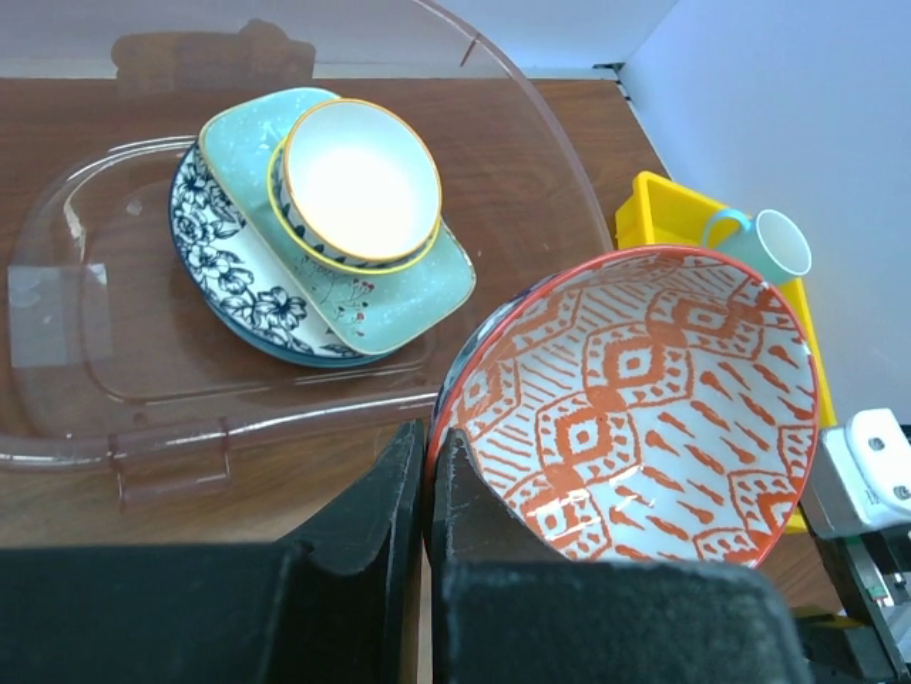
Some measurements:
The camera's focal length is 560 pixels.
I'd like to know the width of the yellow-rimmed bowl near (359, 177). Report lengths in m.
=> Roughly 0.110 m
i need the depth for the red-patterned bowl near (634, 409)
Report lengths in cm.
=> Roughly 18.2 cm
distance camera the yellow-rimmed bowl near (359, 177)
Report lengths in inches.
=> Roughly 15.1 in
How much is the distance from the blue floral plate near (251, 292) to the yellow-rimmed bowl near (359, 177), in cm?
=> Roughly 11.1 cm
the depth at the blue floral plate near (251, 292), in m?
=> Roughly 0.392 m
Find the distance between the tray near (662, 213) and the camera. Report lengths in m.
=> Roughly 0.663 m
